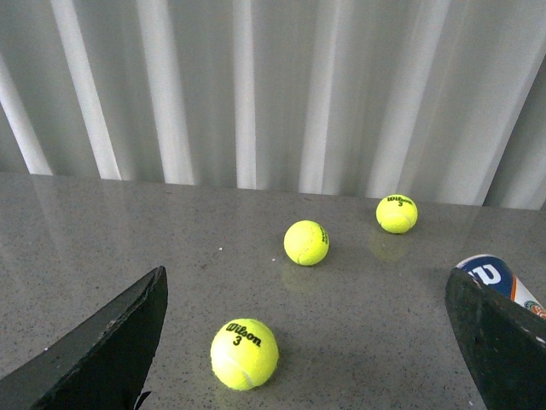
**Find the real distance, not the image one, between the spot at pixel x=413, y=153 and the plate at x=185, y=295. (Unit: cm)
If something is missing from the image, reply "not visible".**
not visible

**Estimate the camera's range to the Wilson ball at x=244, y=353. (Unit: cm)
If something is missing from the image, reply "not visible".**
31.8 cm

